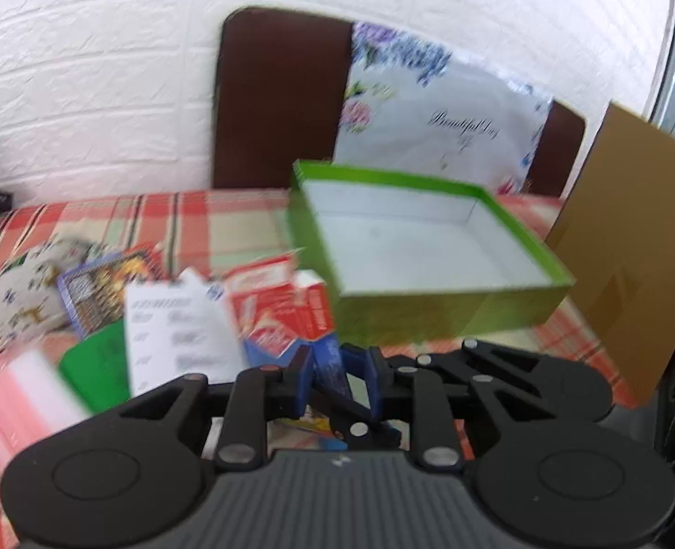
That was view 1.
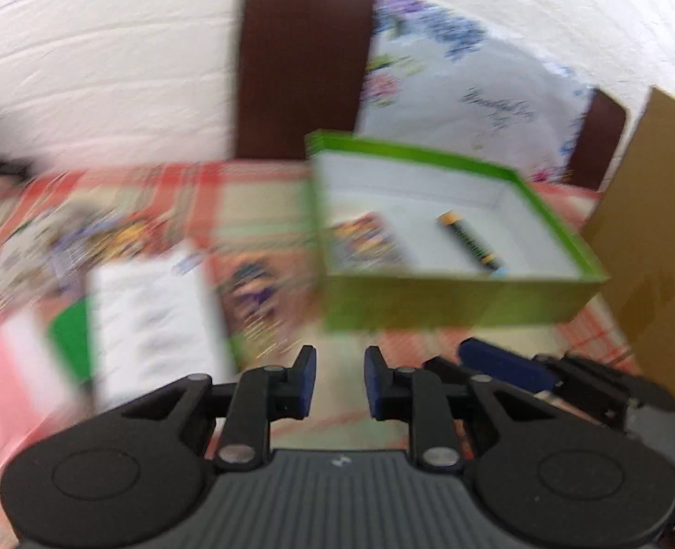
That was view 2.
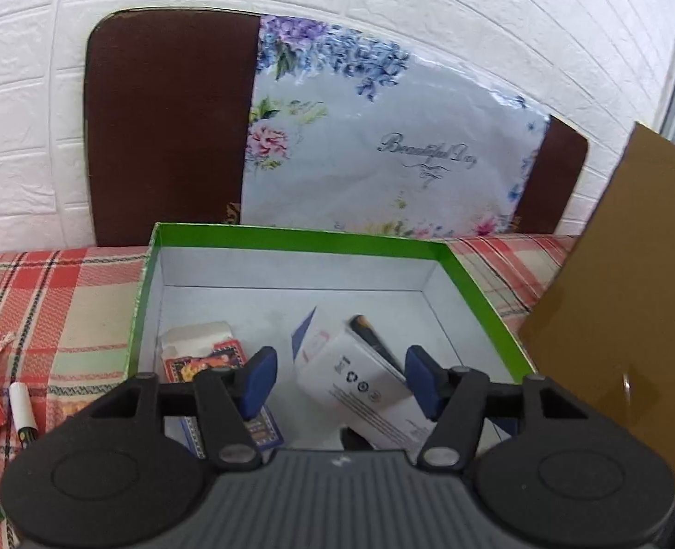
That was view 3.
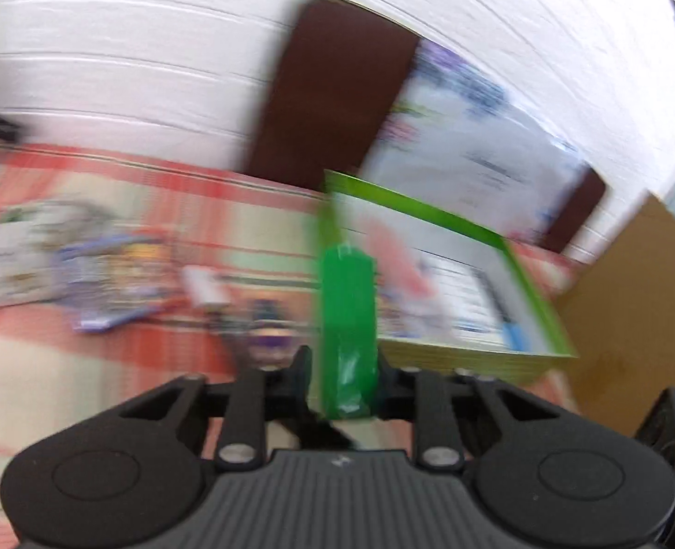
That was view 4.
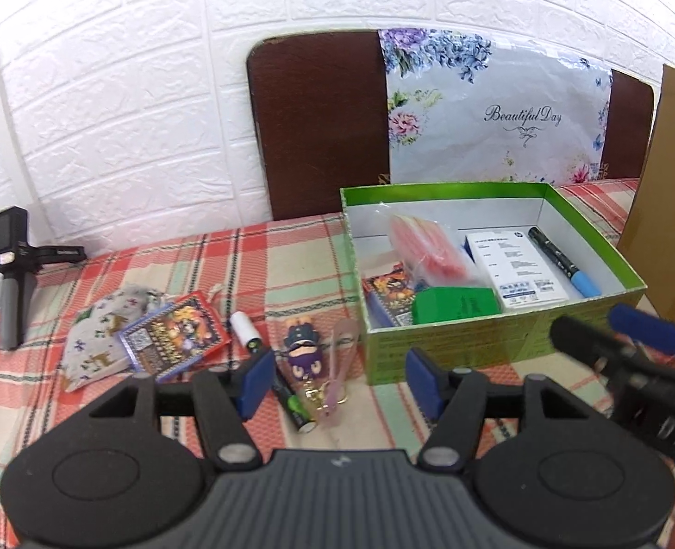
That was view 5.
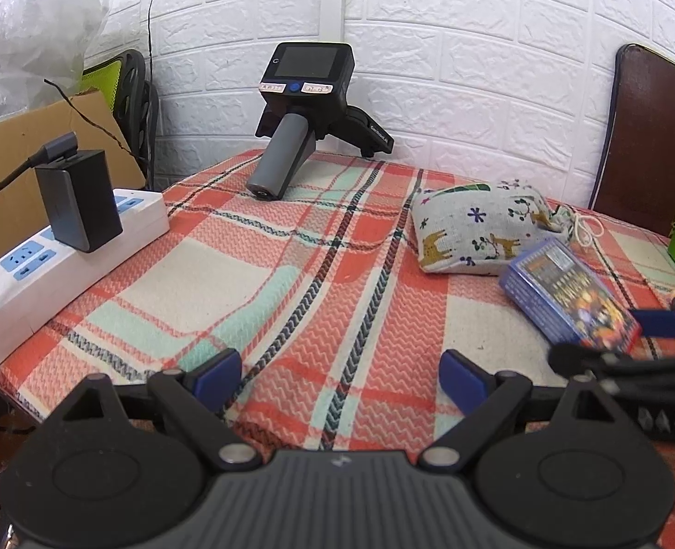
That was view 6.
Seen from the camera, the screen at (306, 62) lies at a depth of eleven inches.
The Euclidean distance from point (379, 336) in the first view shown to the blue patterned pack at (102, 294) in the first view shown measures nine inches.
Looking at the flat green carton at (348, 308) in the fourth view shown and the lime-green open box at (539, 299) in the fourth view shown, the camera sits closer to the flat green carton.
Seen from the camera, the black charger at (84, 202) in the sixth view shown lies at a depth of six inches.
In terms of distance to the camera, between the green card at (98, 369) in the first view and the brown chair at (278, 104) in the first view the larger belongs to the brown chair.
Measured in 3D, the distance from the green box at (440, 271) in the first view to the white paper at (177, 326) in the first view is eleven inches.
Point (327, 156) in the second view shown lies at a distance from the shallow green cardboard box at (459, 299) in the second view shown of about eight inches.
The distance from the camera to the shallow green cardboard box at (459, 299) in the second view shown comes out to nine inches.
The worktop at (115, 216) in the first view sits thirteen inches from the camera.
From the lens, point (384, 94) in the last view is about fifteen inches away.
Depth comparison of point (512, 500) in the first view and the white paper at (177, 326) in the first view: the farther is the white paper at (177, 326) in the first view.
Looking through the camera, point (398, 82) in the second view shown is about fifteen inches away.
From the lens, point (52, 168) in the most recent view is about five inches away.
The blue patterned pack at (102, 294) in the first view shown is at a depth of eight inches.
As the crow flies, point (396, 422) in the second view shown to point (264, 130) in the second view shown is fourteen inches.
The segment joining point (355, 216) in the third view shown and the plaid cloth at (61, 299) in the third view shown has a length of thirteen inches.
